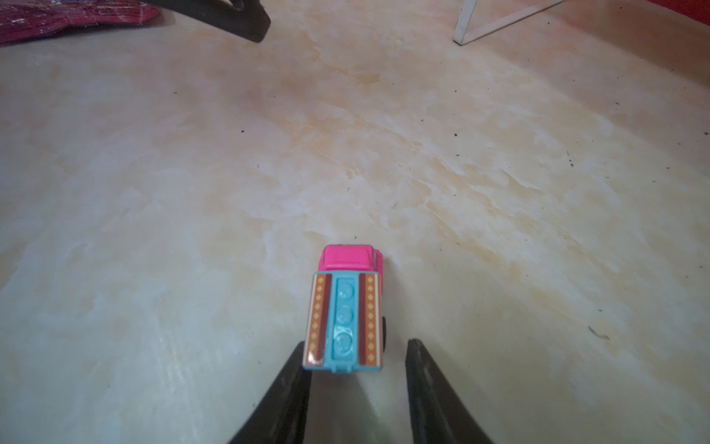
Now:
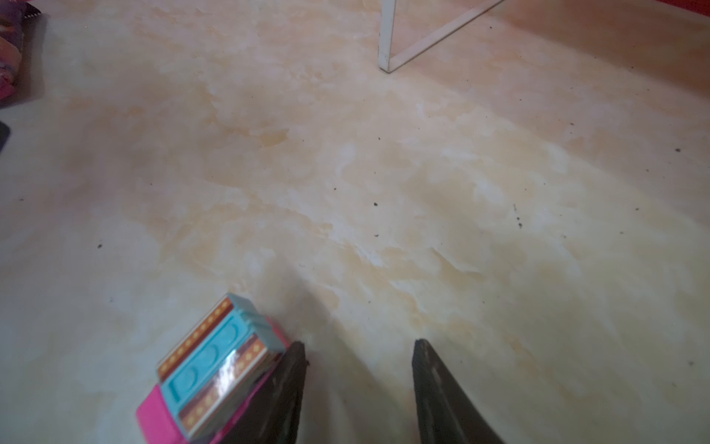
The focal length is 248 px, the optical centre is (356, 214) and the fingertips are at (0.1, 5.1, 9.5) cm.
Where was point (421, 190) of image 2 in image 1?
[492, 131]
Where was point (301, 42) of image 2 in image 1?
[384, 12]
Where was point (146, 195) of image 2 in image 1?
[271, 103]
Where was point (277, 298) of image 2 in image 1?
[384, 183]
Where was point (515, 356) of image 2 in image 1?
[567, 243]
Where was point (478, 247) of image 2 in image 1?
[538, 174]
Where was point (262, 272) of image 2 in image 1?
[370, 165]
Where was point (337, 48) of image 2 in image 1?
[415, 21]
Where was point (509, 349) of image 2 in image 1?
[562, 238]
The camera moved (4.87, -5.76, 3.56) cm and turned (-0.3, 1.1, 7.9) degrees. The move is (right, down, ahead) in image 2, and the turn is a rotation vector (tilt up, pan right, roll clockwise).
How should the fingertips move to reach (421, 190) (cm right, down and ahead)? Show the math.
Match in image 1: (492, 131)
Lens distortion: small
With the camera's turn undone = (492, 131) rotated by (0.3, -1.1, -7.9) degrees = (474, 113)
Parallax in y = 113 - 190 = -77 px
Pixels from centre = 113 - 214 = -101 px
Depth = (focal length * move down - pixels from centre * move ahead) / parallax = (248 * (-5.76) - (-101) * 3.56) / (-77) = (-1428.48 - (-359.56)) / (-77) = -1068.92 / (-77) = 13.9 cm
Right of the camera ~ 3.6 cm
Down from the camera ~ -1.2 cm
Offset = (right, down, depth) - fingertips = (3.6, -1.2, 13.9) - (0.1, 5.1, 9.5) = (3.5, -6.3, 4.4) cm
Is that point where the fingertips would close? no
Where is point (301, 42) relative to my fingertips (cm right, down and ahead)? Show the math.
Match in image 1: (384, 12)
Lens distortion: small
With the camera's turn undone = (384, 12) rotated by (0.3, -1.1, -7.9) degrees = (351, 8)
Parallax in x = 351 - 301 = 50 px
Pixels from centre = 351 - 356 = -5 px
Depth = (focal length * move right - pixels from centre * move ahead) / parallax = (248 * 4.87 - (-5) * 3.56) / 50 = (1207.76 - (-17.8)) / 50 = 1225.56 / 50 = 24.5 cm
Right of the camera ~ -5.4 cm
Down from the camera ~ -15.7 cm
Offset = (right, down, depth) - fingertips = (-5.4, -15.7, 24.5) - (0.1, 5.1, 9.5) = (-5.5, -20.8, 15.0) cm
Is that point where the fingertips would close? no
